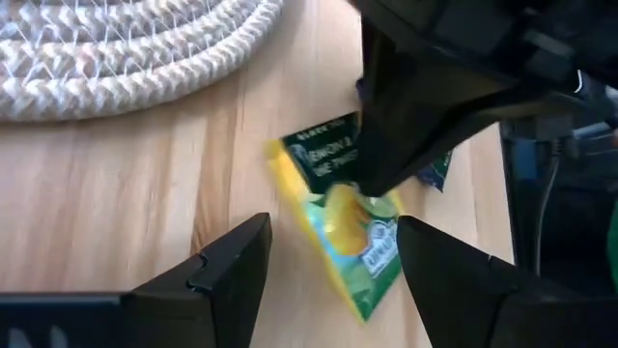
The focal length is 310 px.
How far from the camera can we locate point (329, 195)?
12.9cm

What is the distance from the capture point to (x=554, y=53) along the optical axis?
0.289 feet

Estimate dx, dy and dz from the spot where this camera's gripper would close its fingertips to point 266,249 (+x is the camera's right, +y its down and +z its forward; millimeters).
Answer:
(-24, 4, -8)

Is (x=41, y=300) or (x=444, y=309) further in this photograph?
(x=444, y=309)

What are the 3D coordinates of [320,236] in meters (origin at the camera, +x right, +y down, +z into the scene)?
(0.003, 0.023, 0.124)

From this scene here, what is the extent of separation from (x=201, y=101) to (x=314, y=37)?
6.5 centimetres

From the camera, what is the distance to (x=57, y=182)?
0.077 meters

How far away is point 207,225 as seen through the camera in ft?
0.324

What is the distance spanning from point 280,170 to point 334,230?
34mm

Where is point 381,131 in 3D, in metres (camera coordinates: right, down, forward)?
(0.028, -0.018, 0.125)

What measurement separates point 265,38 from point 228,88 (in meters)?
0.026

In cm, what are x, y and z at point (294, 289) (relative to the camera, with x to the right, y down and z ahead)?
(-0.6, 4.1, 11.4)

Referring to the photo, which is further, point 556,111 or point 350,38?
point 350,38

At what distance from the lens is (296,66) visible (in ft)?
0.434

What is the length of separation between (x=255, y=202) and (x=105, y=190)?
0.045 metres

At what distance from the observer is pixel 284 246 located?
0.114 meters

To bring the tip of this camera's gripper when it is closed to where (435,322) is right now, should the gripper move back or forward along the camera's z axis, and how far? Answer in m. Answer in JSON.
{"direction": "back", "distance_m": 0.028}

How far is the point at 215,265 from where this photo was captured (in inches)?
2.64

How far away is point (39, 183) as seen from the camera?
0.075 meters

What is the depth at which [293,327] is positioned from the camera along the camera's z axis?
0.111 metres

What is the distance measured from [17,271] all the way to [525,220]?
0.283 metres

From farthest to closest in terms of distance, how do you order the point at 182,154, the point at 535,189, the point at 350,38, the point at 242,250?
the point at 535,189
the point at 350,38
the point at 182,154
the point at 242,250

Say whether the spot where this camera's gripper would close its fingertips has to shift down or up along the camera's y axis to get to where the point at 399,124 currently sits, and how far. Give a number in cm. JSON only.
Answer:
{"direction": "up", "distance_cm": 3.9}

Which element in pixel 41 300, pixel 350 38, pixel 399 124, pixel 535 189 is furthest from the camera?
pixel 535 189

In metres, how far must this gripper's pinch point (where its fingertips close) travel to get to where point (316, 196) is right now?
0.021

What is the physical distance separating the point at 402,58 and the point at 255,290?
8.7 cm

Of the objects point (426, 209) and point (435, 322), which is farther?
point (426, 209)
